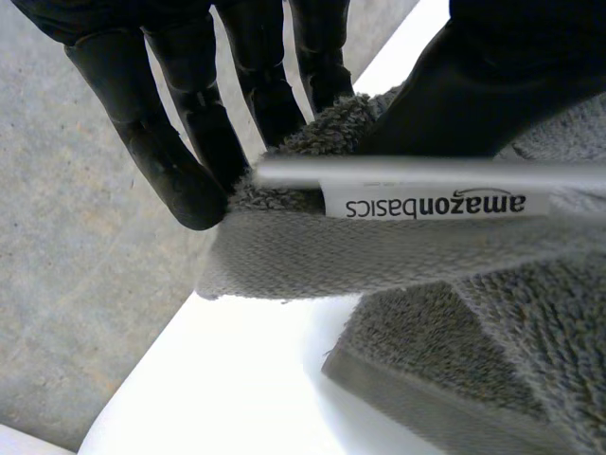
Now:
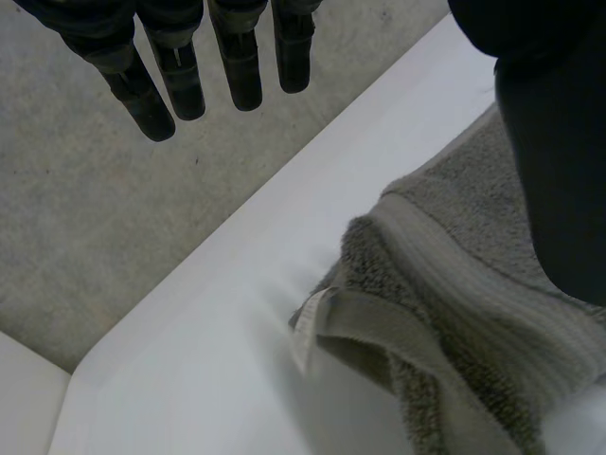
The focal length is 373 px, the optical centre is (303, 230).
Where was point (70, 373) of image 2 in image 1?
[75, 452]
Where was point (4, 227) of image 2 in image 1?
out of view
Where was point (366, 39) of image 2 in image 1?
[350, 23]
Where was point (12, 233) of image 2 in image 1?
out of view
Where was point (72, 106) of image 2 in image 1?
[33, 146]
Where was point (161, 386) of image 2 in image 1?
out of view
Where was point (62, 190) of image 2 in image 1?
[35, 242]
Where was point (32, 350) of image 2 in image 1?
[27, 432]
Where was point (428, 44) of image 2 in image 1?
[418, 16]
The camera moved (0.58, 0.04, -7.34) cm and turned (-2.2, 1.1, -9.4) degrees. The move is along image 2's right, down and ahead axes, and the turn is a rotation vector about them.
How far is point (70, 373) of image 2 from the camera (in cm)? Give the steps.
In image 1: (75, 452)
Lens distortion: small
With the camera's turn undone = (75, 452) rotated by (2.2, -1.1, 9.4) degrees = (38, 396)
Parallax in x = 38 - 70 = -32 px
Pixels from centre = 38 - 303 = -265 px
Depth = (focal length * move right - pixels from centre * move ahead) / parallax = (373 * 0.58 - (-265) * (-7.34)) / (-32) = (216.34 - 1945.1) / (-32) = -1728.76 / (-32) = 54.0 cm
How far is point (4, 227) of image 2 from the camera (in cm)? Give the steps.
In image 1: out of view, so can't triangulate
Estimated depth: about 49.1 cm
